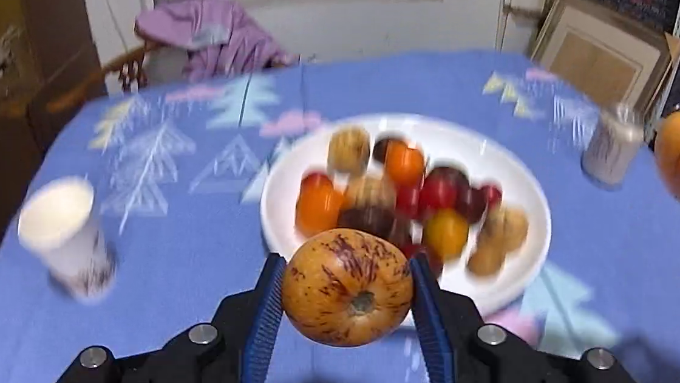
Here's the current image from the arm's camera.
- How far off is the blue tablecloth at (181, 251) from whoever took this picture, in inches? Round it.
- About 12 inches
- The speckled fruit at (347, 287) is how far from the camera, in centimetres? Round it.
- About 10 centimetres
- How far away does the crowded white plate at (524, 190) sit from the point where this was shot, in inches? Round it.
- About 13 inches
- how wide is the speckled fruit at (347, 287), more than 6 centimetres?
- No
